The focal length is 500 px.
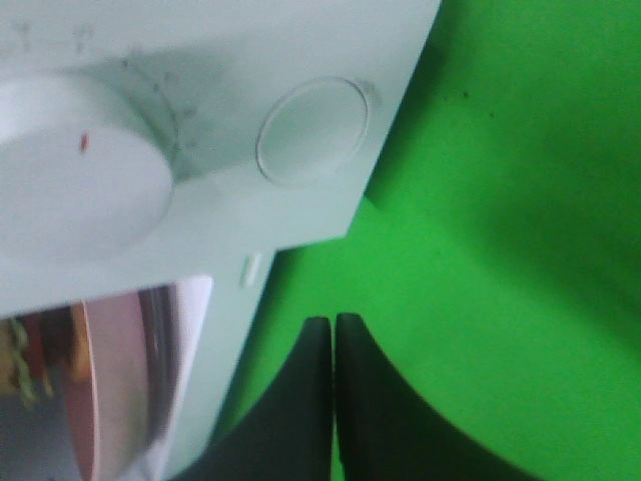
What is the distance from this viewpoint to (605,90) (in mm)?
117

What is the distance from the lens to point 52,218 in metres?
0.089

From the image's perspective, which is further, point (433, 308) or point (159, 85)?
point (433, 308)

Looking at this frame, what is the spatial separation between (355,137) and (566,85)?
5.4 cm

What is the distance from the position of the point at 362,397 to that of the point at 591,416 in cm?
8.6

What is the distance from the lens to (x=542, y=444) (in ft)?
0.481

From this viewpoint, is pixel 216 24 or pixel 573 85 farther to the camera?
pixel 573 85

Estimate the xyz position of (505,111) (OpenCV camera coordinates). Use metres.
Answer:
(0.050, -0.030, 0.138)

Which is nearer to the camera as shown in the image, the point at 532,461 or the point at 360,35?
the point at 360,35

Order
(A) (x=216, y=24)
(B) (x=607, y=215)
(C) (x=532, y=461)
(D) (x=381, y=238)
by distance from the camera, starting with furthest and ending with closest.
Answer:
(D) (x=381, y=238), (C) (x=532, y=461), (B) (x=607, y=215), (A) (x=216, y=24)

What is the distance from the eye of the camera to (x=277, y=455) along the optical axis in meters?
0.069

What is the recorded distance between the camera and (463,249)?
15.8 cm

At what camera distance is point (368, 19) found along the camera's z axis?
11.6 cm

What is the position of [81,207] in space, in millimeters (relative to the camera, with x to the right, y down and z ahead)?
(-43, -3, 90)

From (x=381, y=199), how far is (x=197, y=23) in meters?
0.102

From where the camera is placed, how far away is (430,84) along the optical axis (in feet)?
0.513

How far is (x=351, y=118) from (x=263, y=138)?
1.01 inches

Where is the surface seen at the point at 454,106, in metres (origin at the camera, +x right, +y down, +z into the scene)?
(0.040, -0.035, 0.151)

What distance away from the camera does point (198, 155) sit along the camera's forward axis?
4.59 inches

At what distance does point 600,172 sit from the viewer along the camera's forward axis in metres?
0.121

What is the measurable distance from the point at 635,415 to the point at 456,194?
0.241 ft

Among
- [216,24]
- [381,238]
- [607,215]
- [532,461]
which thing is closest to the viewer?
[216,24]

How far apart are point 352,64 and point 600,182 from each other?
66mm
